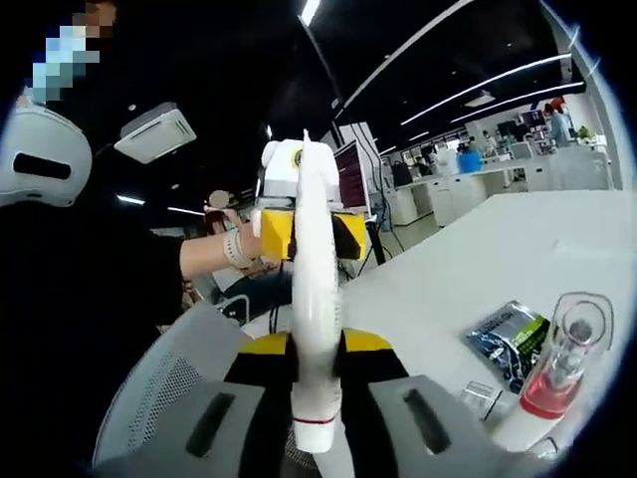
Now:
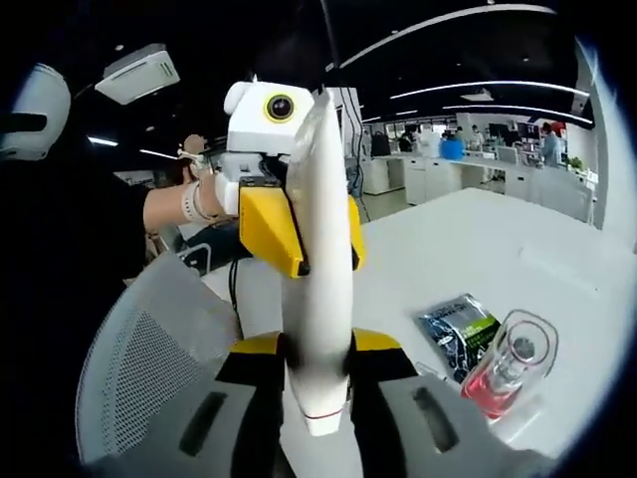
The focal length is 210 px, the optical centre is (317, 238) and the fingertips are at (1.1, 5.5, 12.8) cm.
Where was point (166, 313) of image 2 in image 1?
[203, 358]
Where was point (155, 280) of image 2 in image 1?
[191, 325]
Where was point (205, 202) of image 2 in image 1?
[245, 245]
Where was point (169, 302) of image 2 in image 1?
[206, 348]
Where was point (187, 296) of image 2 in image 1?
[225, 342]
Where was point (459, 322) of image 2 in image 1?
[508, 331]
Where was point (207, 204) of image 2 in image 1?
[247, 246]
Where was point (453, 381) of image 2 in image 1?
[508, 393]
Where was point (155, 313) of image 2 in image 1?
[191, 359]
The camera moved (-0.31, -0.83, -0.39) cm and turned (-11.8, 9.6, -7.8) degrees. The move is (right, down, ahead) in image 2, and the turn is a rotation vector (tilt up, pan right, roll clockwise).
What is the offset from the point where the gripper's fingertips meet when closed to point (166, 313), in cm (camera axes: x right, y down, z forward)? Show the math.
In image 1: (203, 358)
Lens distortion: too large to triangulate
Estimated depth ≈ 20.3 cm
Right of the camera ≈ -19.0 cm
Down from the camera ≈ 9.5 cm
From the fingertips = (right, down, depth) - fingertips = (-19.0, 9.5, 20.3) - (1.1, 5.5, 12.8) = (-20.1, 4.0, 7.5) cm
Between the fingers? no
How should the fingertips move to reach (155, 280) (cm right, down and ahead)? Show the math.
In image 1: (191, 325)
Lens distortion: too large to triangulate
Estimated depth ≈ 21.7 cm
Right of the camera ≈ -21.7 cm
Down from the camera ≈ 5.6 cm
From the fingertips = (right, down, depth) - fingertips = (-21.7, 5.6, 21.7) - (1.1, 5.5, 12.8) = (-22.8, 0.1, 8.9) cm
Between the fingers? no
